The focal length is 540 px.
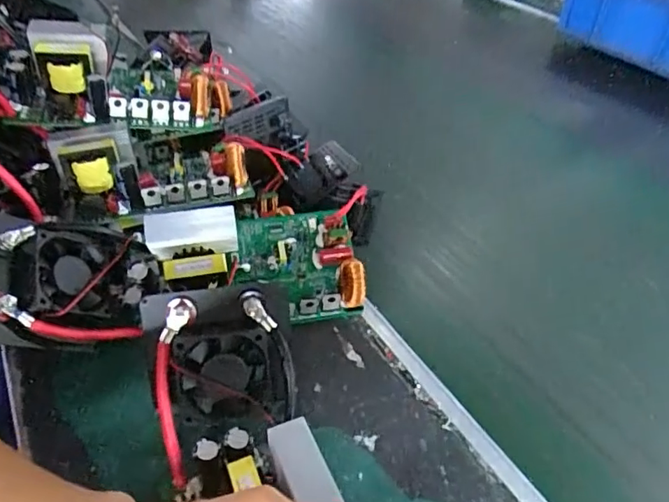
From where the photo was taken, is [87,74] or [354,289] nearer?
[354,289]

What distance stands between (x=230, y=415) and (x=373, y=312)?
0.538 ft

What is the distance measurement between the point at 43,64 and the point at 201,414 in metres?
0.38

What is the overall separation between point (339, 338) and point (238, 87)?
37.9 cm

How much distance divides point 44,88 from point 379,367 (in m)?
0.42

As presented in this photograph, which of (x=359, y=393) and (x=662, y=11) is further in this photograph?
(x=662, y=11)

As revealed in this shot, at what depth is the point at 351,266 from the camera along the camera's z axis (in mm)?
445

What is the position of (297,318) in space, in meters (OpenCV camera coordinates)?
(-0.031, 0.057, 0.455)

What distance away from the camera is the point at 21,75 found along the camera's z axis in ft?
1.65

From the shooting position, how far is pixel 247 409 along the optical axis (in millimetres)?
359

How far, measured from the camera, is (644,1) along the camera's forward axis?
856 mm

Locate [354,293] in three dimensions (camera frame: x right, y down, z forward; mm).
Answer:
(16, 35, 448)

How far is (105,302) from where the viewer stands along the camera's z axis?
1.367 ft

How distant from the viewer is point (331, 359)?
1.429ft

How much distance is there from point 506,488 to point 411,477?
0.06 meters

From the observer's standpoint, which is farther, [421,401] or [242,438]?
[421,401]

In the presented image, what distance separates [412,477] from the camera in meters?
0.36

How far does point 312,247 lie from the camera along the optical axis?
48.2 cm

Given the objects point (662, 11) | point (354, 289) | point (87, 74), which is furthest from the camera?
point (662, 11)

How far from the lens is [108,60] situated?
55.4 cm

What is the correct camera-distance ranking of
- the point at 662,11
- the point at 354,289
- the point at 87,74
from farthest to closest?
the point at 662,11
the point at 87,74
the point at 354,289

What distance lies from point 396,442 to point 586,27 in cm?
88.4

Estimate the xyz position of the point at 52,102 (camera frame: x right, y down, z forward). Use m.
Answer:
(-0.278, -0.146, 0.524)
